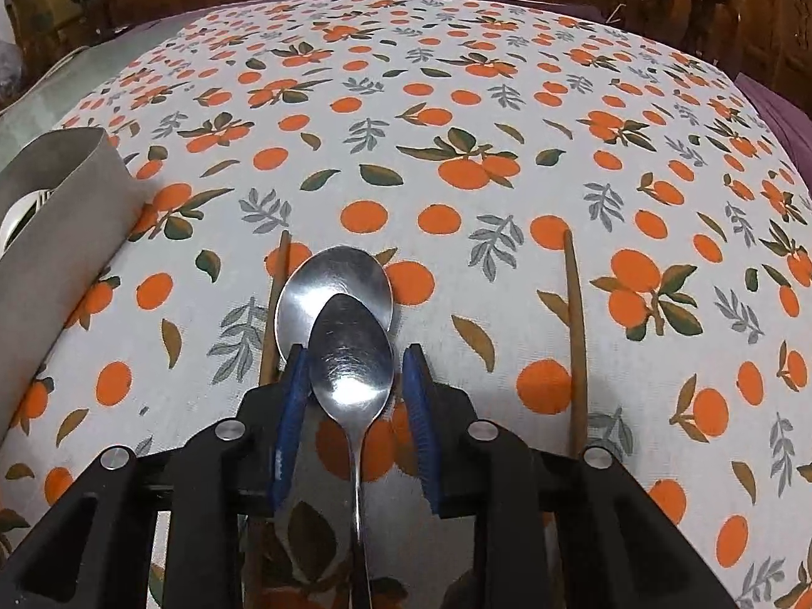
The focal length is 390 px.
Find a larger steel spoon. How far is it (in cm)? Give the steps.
Pixel: (323, 279)
Edge pixels: (276, 314), (387, 278)
Size in the image = √((387 − 276)² + (314 − 278)²) = 117 px
Real size ≈ 4.3 cm
Depth = focal length × real size ÷ size in the image = 390 × 4.3 ÷ 117 = 14.3 cm
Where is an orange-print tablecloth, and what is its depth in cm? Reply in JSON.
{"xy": [483, 104], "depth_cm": 23.3}
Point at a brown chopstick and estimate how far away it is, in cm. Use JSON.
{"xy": [271, 326], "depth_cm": 14.6}
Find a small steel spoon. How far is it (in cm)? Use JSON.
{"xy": [351, 360], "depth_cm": 12.3}
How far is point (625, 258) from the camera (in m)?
0.14
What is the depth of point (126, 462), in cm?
6.3
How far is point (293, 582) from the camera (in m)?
0.09
